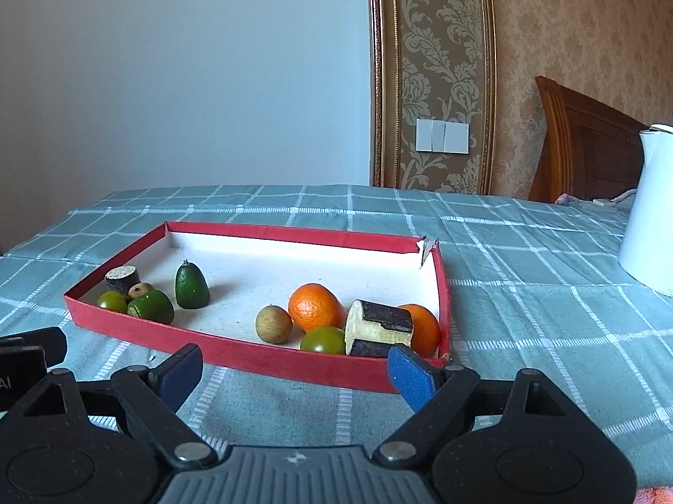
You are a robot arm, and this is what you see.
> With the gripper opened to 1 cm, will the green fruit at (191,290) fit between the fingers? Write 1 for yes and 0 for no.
0
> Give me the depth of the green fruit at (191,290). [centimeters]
29.6
